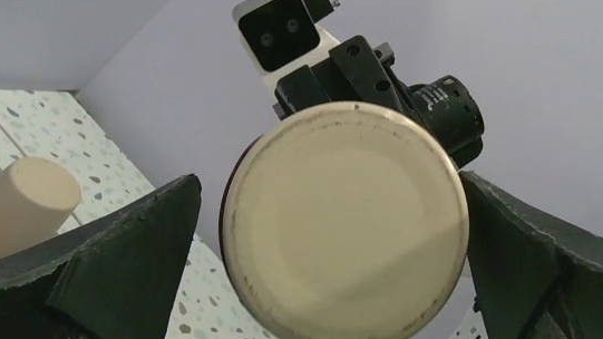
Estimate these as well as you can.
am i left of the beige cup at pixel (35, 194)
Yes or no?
no
